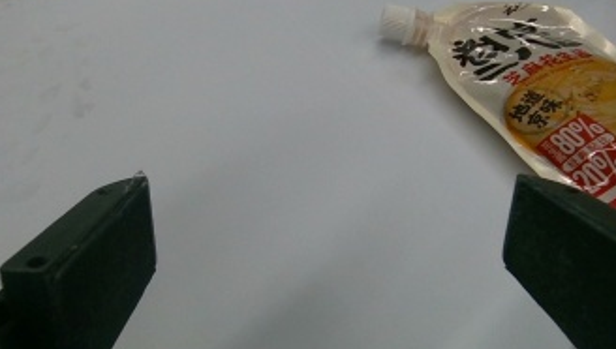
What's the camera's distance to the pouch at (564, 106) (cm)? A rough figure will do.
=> I'd estimate 18 centimeters.
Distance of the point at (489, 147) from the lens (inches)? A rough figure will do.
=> Its depth is about 7 inches.
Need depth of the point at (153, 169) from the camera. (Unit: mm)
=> I'd estimate 192 millimeters.
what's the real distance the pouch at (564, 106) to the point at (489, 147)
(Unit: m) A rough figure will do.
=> Around 0.03 meters.
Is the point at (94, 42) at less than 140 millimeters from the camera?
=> nope
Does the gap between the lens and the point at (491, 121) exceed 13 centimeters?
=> yep
